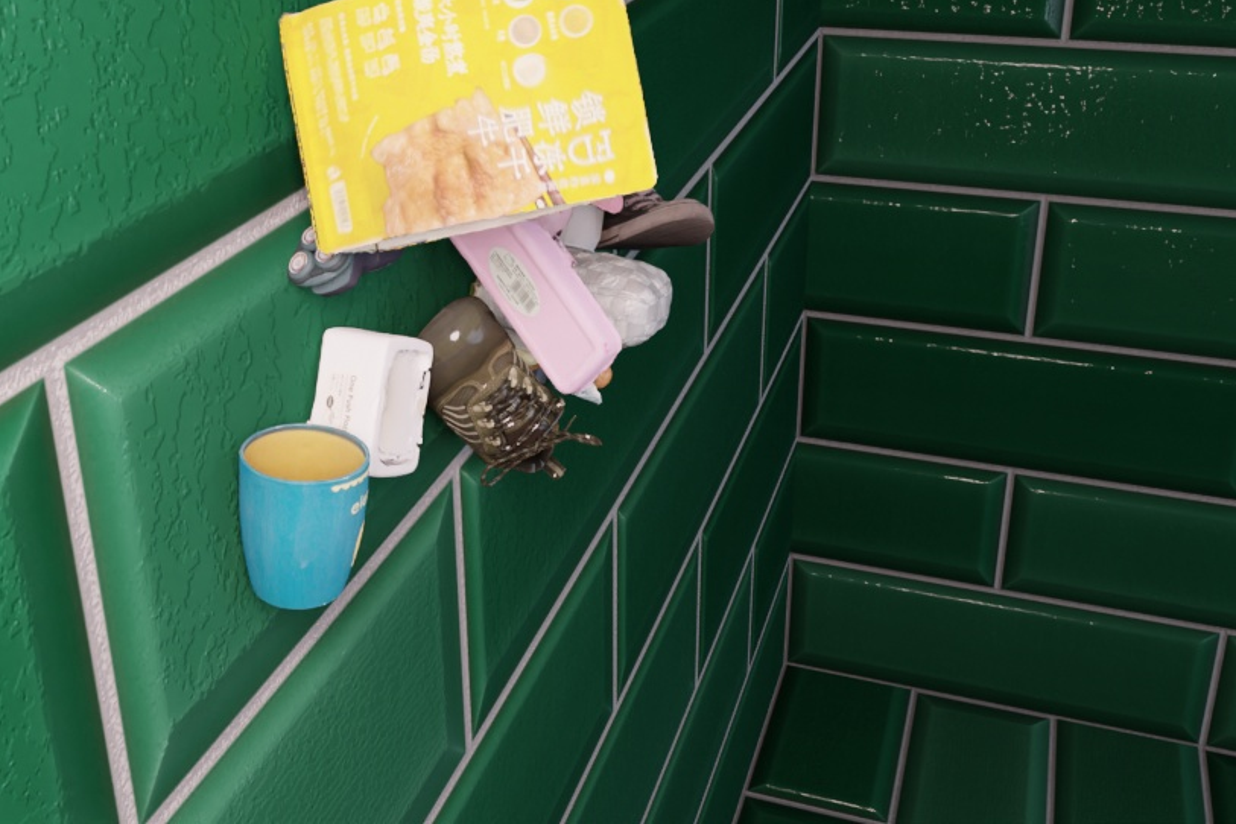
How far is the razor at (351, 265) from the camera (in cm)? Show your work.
Edges: (302, 233), (399, 257)
Actual size across the view ≈ 7.2 cm
Size in pixels = √((399 − 302)² + (257 − 233)²) = 100 px
Focal length ≈ 1400 px
Distance from the camera = focal length × actual size / size in pixels = 1400 × 7.2 / 100 = 100.8 cm
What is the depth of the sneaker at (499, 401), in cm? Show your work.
Edges: (428, 322), (559, 478)
Actual size across the view ≈ 17.1 cm
Size in pixels = √((559 − 428)² + (478 − 322)²) = 204 px
Distance from the camera = focal length × actual size / size in pixels = 1400 × 17.1 / 204 = 117.4 cm
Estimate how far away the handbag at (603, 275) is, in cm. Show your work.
Edges: (473, 288), (602, 398)
Actual size across the view ≈ 15.8 cm
Size in pixels = √((602 − 473)² + (398 − 288)²) = 170 px
Distance from the camera = focal length × actual size / size in pixels = 1400 × 15.8 / 170 = 130.1 cm
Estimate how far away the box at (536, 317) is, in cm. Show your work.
Edges: (496, 227), (593, 386)
Actual size across the view ≈ 15.6 cm
Size in pixels = √((593 − 496)² + (386 − 227)²) = 186 px
Distance from the camera = focal length × actual size / size in pixels = 1400 × 15.6 / 186 = 117.4 cm
